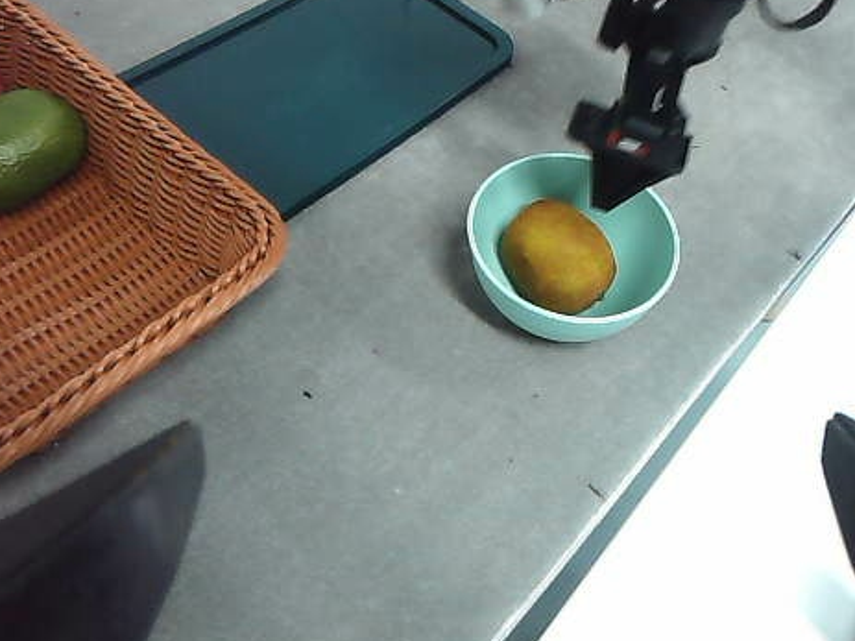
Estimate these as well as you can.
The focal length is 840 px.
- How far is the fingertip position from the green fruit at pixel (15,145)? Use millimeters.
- 428 millimeters
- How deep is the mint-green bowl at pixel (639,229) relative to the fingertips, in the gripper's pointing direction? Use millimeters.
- 368 millimeters
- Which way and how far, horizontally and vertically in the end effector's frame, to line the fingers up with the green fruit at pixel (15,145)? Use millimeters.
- 267 millimeters to the left and 39 millimeters down
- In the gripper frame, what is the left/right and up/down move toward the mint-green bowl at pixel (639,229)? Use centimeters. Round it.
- 7 centimeters to the right and 10 centimeters down
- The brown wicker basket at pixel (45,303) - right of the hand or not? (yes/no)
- no
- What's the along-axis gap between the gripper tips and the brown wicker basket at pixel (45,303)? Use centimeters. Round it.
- 30 centimeters
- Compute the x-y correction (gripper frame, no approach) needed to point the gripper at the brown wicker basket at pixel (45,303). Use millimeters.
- 249 millimeters to the left and 116 millimeters down
